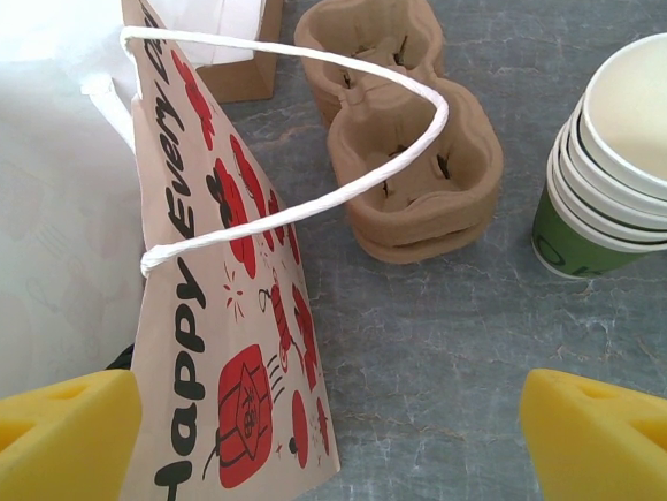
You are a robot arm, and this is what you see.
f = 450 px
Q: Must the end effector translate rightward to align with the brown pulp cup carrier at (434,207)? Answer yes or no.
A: yes
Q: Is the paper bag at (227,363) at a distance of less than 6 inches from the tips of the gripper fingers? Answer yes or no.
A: yes
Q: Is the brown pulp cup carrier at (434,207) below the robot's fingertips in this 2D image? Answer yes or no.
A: no
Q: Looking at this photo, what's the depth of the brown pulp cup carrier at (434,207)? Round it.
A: ~11 inches
